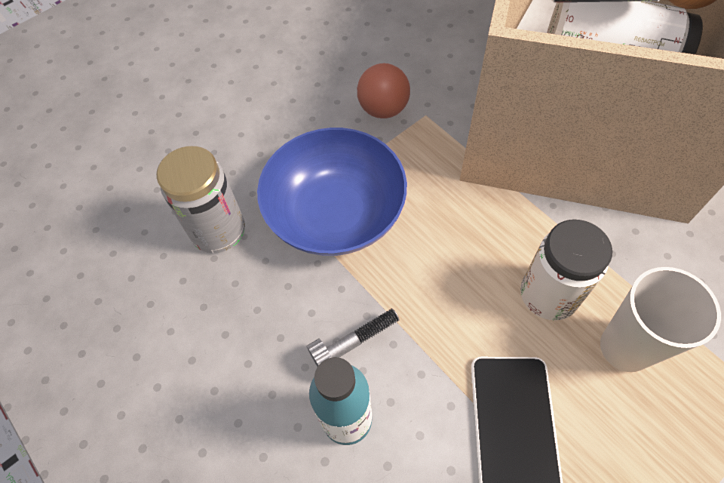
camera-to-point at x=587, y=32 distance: 62.5 cm.
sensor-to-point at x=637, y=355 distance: 51.6 cm.
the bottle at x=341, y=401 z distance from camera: 43.1 cm.
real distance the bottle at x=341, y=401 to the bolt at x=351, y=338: 13.8 cm.
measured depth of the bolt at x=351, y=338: 56.7 cm.
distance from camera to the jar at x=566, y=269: 50.3 cm.
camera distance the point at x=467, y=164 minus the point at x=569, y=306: 9.6 cm.
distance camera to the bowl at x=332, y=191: 67.8 cm.
